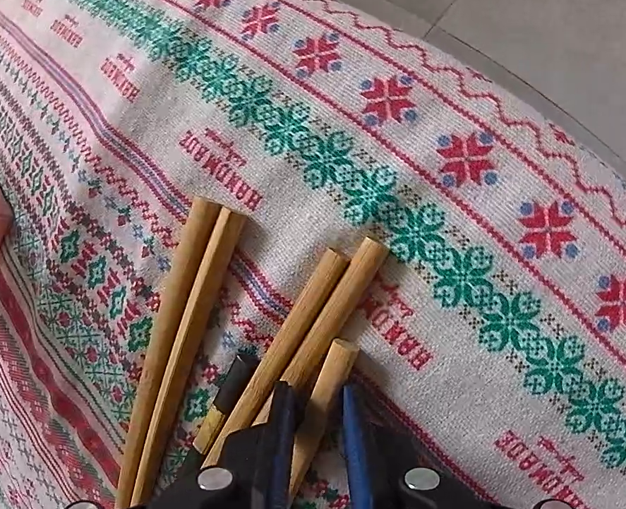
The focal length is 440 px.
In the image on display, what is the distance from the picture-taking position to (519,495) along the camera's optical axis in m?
0.099

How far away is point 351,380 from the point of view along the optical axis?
121 millimetres

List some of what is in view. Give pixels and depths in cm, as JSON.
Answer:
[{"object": "cloth", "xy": [468, 190], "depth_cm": 10.9}]

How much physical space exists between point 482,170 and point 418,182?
18mm

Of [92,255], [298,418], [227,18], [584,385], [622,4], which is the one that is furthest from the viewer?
[622,4]

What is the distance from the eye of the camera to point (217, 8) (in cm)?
14.1

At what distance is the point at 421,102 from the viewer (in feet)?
0.373

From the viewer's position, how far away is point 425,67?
0.114 metres

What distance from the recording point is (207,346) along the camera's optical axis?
14.0cm

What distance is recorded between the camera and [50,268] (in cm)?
16.6

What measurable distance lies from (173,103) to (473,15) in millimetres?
392

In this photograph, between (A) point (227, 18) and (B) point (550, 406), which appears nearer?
(B) point (550, 406)

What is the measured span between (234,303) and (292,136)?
55 millimetres

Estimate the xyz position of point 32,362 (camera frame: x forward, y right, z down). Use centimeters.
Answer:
(18.0, -14.0, 5.1)

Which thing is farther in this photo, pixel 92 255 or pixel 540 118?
pixel 92 255

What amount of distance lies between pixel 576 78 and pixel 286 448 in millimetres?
444

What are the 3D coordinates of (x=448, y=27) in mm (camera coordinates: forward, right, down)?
(408, 143, -247)

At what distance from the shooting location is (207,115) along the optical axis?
14.0 cm
